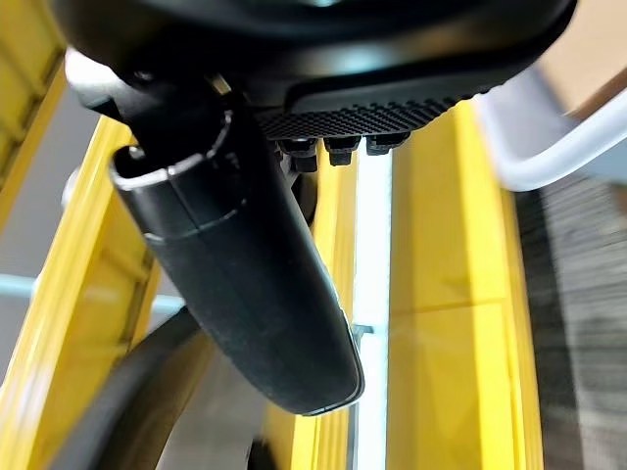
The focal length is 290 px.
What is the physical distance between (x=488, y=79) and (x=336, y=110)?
2.8 cm

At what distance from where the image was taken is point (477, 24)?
0.142ft

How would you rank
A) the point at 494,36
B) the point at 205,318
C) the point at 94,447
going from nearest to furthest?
the point at 494,36 < the point at 205,318 < the point at 94,447

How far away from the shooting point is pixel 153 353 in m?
0.114

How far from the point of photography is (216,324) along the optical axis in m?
0.067

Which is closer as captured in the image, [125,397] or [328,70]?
[328,70]

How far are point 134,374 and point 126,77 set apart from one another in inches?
4.02

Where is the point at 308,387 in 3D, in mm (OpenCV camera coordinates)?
(-1, 40, 84)

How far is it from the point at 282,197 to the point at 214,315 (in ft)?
0.101

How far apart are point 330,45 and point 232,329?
0.191ft

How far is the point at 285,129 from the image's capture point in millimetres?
70

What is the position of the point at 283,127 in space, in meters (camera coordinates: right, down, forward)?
(-0.007, -0.027, 0.068)

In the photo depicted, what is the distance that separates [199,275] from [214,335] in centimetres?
1.8

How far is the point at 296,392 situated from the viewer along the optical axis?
0.082 metres

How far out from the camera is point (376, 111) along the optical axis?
6.1cm

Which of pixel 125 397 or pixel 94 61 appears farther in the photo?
pixel 125 397

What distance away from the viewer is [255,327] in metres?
0.068

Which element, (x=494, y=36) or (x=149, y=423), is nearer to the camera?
(x=494, y=36)

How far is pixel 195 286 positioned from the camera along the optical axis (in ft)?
0.205

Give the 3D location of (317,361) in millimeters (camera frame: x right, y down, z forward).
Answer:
(1, 31, 78)

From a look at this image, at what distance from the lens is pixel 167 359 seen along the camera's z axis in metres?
0.114

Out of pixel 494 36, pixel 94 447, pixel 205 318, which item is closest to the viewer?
pixel 494 36
